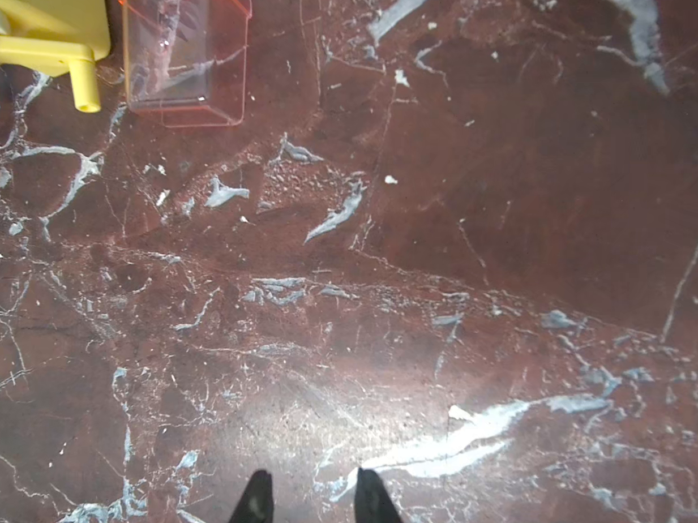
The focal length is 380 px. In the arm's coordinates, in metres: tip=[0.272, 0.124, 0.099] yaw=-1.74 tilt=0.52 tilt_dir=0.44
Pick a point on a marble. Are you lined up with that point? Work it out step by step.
Marble: at (500, 273)
Spot straight below the gripper: (374, 380)
Error right in the image ≈ 0.053 m
Error up in the image ≈ 0.048 m
Image right, in the arm's axes = (cos(yaw), sin(yaw)) = (cos(-1.74), sin(-1.74)) = (-0.168, -0.986)
Image up, in the arm's axes = (-sin(yaw), cos(yaw)) = (0.986, -0.168)
Move = error right * image right + error up * image up = 0.053 * (-0.168, -0.986) + 0.048 * (0.986, -0.168) = (0.038, -0.060) m
New position = tip + move = (0.272, 0.124) + (0.038, -0.060) = (0.310, 0.064) m
Length of the move = sqrt(0.038^2 + (-0.060)^2) = 0.071 m
Lined up (within 0.02 m)? 0.071 >= 0.02, so no
